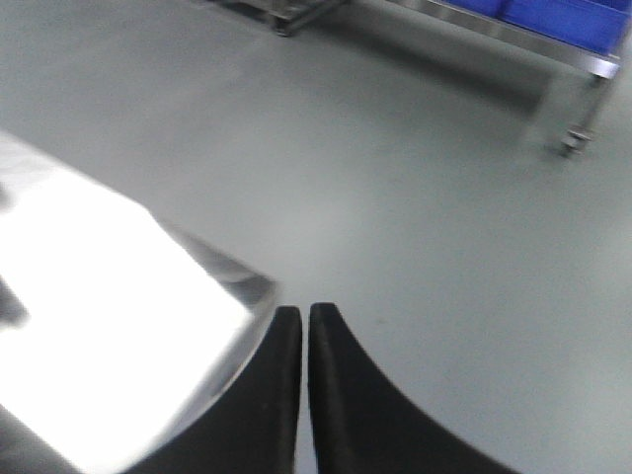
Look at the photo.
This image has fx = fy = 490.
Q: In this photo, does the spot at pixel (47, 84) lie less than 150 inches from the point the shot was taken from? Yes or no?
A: yes
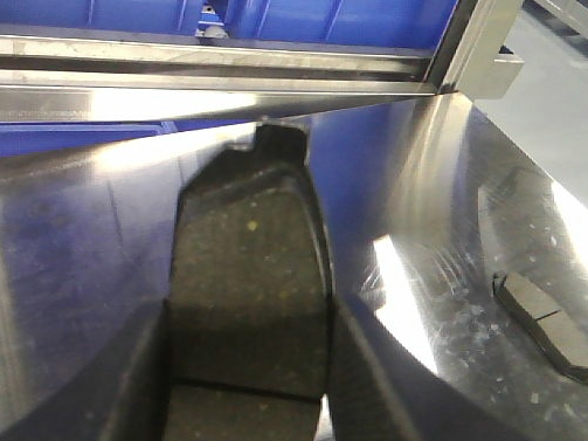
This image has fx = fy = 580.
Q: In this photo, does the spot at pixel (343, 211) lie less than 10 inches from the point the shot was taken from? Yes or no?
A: no
